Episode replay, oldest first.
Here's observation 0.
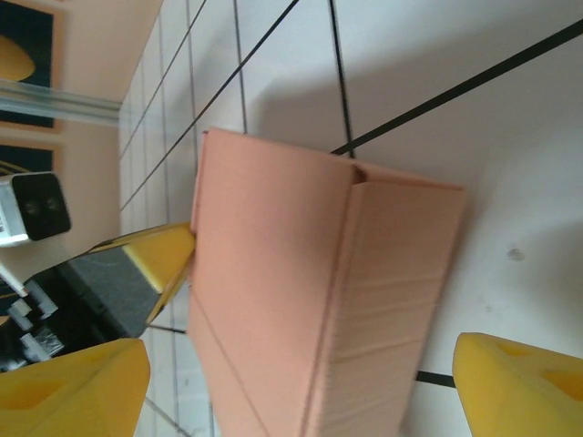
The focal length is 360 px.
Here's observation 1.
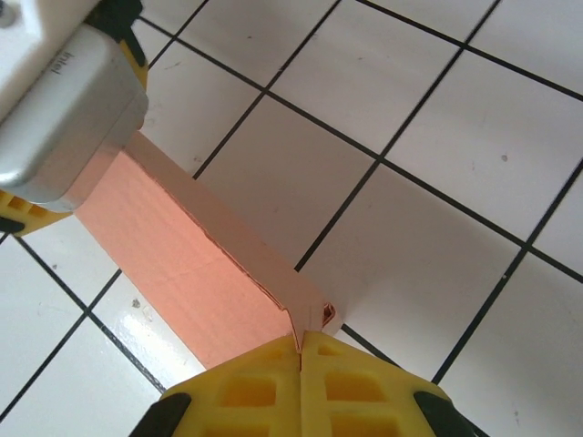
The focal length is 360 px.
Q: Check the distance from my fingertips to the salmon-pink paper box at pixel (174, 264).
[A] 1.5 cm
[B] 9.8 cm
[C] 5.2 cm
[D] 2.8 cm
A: [C] 5.2 cm
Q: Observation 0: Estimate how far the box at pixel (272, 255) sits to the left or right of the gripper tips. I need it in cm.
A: 0.9 cm left.
